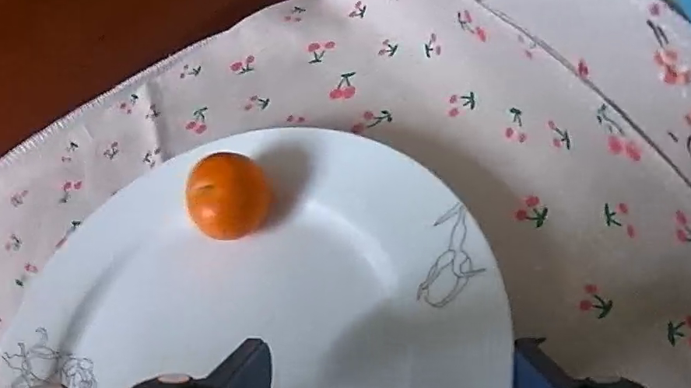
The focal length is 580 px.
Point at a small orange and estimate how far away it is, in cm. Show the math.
Position in the image: (229, 189)
Endpoints: (228, 152), (228, 239)
Apparent span = 239 - 152 = 87 px
Physical span ~ 3.3 cm
Distance from the camera = focal length * physical span / apparent span = 580 * 3.3 / 87 = 22.0 cm
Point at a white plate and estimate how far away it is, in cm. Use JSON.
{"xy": [372, 288], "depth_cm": 18.8}
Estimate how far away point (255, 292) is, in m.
0.201
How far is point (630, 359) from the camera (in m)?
0.155
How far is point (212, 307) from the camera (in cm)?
20.3
